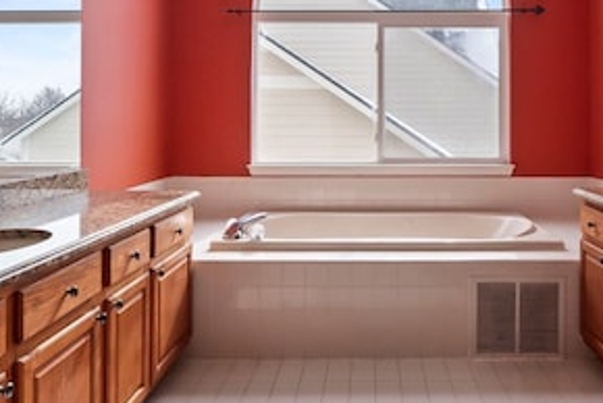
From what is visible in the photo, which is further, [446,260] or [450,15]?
[450,15]

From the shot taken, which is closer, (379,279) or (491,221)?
(379,279)

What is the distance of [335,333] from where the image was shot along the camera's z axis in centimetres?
283

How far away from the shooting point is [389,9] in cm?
376

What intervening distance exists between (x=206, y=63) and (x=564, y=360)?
2.69 meters

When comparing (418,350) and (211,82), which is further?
(211,82)

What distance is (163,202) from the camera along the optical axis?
2.54 m

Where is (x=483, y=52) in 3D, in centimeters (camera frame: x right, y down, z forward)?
(120, -98, 376)

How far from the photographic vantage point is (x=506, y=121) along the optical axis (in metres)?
3.75

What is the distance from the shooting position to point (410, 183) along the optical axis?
381 cm

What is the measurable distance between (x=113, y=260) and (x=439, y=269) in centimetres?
140

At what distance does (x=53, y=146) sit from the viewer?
2.79m

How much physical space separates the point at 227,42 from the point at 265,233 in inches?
49.8

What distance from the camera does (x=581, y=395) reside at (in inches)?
95.4

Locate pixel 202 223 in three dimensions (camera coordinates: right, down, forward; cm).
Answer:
(-57, 11, 380)

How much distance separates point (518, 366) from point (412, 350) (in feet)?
1.55

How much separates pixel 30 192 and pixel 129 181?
3.21ft

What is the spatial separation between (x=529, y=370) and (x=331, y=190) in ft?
5.49

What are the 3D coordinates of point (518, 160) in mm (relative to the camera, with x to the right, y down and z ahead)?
(1410, -262, 3752)

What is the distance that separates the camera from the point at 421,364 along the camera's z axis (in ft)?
9.05

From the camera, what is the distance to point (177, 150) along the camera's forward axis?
399 cm
